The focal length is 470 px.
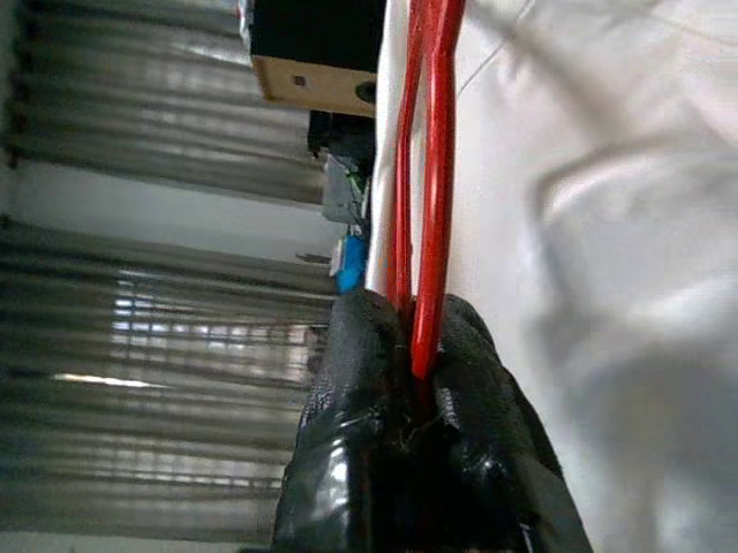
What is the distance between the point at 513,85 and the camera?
0.232 meters

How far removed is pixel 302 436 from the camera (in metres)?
0.061

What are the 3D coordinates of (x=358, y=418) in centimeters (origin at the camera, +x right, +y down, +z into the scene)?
(-0.1, 1.8, 5.7)

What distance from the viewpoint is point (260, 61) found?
2.755ft

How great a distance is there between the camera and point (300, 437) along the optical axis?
0.062m

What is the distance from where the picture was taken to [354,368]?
0.063m

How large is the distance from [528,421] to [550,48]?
207 millimetres

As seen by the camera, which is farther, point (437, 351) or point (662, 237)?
point (662, 237)

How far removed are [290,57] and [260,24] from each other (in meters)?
0.077

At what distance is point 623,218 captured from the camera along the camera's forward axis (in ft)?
0.503

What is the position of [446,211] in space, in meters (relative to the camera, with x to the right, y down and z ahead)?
(0.011, -0.009, 0.065)

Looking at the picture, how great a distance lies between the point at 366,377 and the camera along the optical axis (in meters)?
0.061

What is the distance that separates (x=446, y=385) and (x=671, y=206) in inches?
4.48

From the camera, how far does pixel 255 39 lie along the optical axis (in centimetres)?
82.6

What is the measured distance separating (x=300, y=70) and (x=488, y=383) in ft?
2.930

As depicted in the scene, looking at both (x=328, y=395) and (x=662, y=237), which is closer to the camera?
(x=328, y=395)

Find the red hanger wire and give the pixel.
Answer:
(436, 173)
